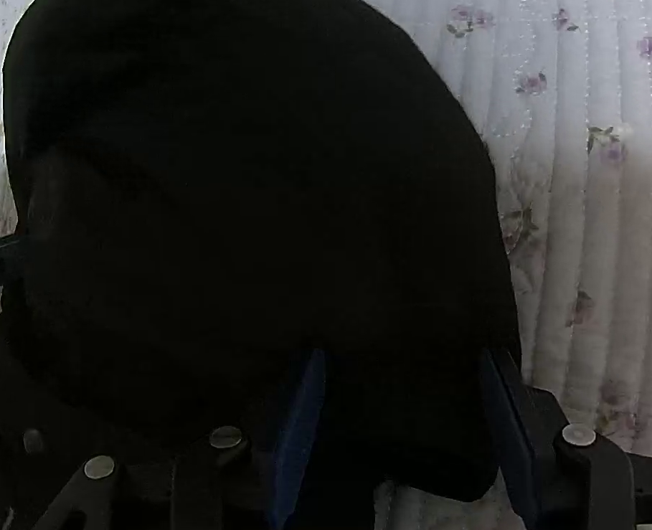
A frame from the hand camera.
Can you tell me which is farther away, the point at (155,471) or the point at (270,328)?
the point at (270,328)
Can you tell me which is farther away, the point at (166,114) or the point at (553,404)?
the point at (166,114)
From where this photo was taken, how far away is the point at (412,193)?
117 mm
